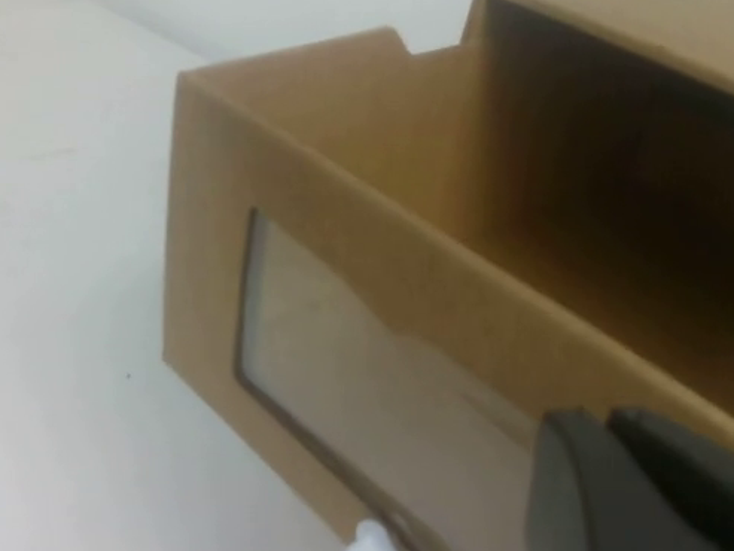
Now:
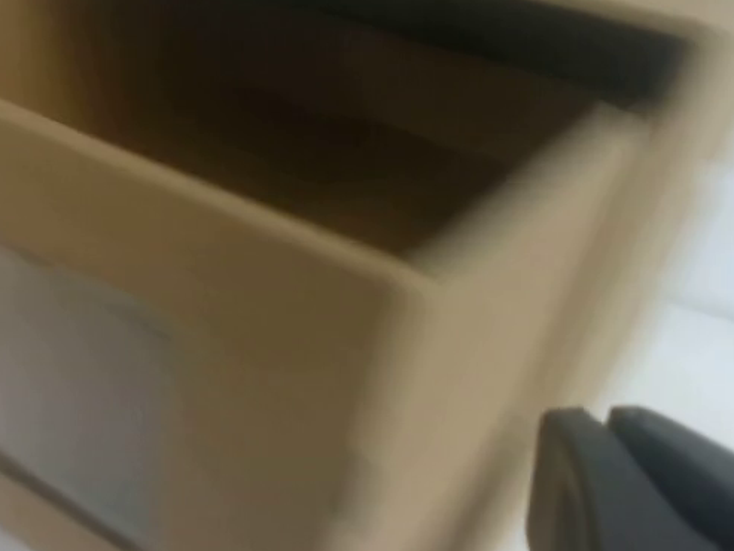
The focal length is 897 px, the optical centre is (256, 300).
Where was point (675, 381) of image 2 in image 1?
out of view
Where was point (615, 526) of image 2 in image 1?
on the gripper
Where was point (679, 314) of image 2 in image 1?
out of view
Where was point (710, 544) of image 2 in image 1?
on the gripper
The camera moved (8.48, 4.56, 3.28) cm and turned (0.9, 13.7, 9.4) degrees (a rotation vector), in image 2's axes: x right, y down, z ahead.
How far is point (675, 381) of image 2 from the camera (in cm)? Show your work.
Match in image 1: out of view, so can't triangulate
Depth ~ 61.1 cm
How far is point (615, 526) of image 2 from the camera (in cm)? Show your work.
Match in image 1: it moves with the camera, so can't triangulate
Depth ~ 8.0 cm
